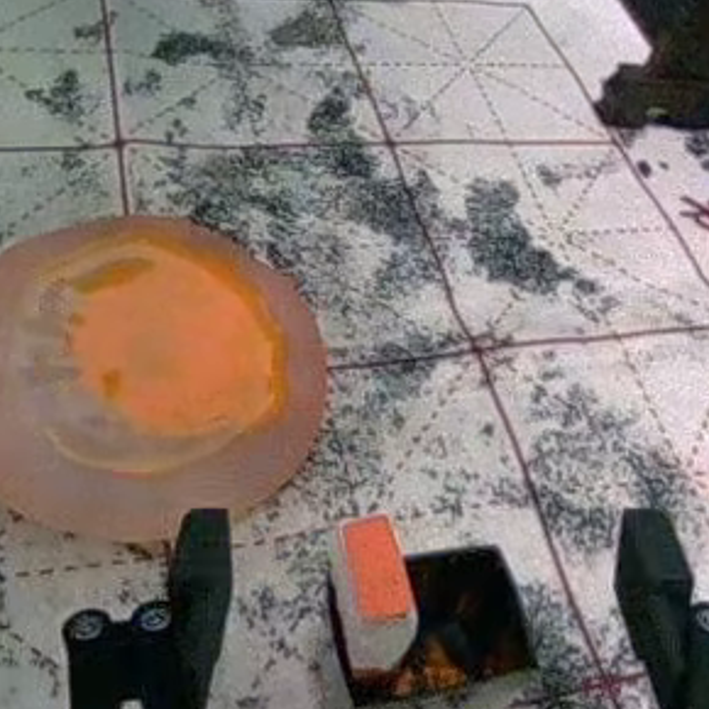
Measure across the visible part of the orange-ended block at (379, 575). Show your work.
True span ≈ 1.7 cm
Endpoints: (367, 520), (389, 620)
Span in the image = √((389 − 367)² + (620 − 520)²) = 102 px
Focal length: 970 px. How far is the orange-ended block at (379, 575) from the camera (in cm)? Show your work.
Depth = focal length × true span / span in the image = 970 × 1.7 / 102 = 16.2 cm
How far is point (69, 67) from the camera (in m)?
0.352
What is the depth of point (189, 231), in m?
0.289
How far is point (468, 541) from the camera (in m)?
0.250
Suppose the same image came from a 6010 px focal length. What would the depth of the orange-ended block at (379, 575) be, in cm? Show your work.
Depth = focal length × true span / span in the image = 6010 × 1.7 / 102 = 100.2 cm
